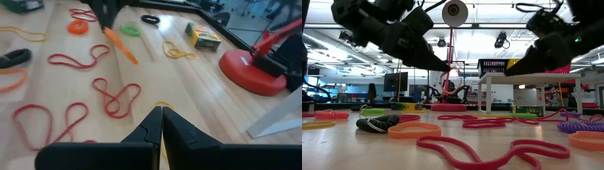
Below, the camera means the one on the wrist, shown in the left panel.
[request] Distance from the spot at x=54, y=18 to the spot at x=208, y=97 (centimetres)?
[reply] Approx. 40.2 centimetres.
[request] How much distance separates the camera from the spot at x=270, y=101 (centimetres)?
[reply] Approx. 30.9 centimetres.
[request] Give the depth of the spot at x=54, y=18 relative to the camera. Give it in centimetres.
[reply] Approx. 37.2 centimetres.
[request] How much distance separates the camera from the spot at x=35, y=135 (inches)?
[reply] Approx. 6.8 inches.
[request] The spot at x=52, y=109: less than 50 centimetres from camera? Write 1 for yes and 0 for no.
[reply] 1
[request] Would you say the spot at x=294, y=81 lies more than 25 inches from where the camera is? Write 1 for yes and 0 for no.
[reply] 0
